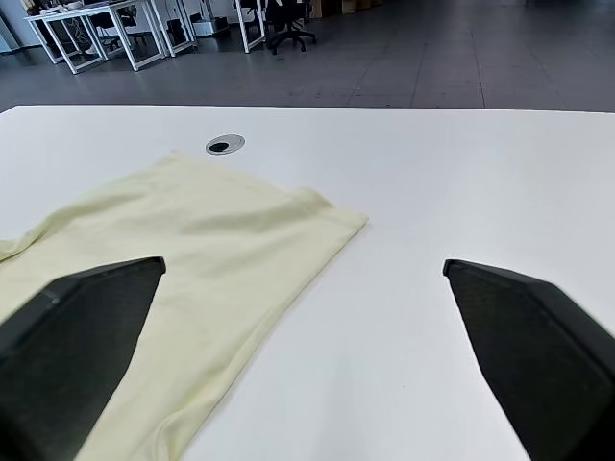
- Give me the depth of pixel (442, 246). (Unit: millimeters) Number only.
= 253
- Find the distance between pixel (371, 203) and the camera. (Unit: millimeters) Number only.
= 305
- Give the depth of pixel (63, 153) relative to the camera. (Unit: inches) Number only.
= 19.0
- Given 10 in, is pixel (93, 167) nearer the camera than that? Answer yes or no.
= No.
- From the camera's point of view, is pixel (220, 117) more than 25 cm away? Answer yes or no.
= Yes.
